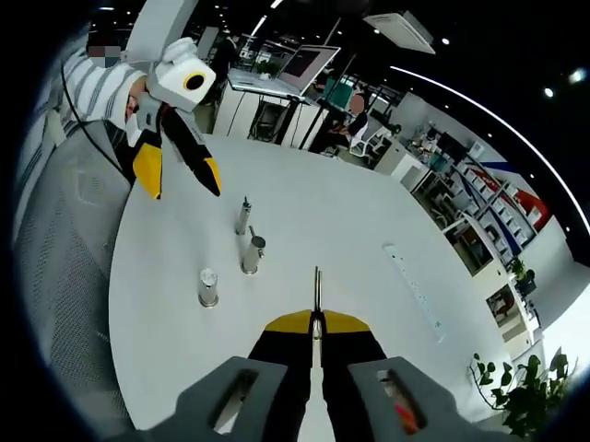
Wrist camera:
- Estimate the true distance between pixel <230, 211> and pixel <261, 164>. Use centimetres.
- Approximately 21.4 centimetres.
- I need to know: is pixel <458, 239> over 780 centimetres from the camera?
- No.
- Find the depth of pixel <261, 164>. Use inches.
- Approximately 19.6 inches.
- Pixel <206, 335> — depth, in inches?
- Approximately 7.1 inches.
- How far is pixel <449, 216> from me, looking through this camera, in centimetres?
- Approximately 377.6 centimetres.
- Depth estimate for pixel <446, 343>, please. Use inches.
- Approximately 12.6 inches.
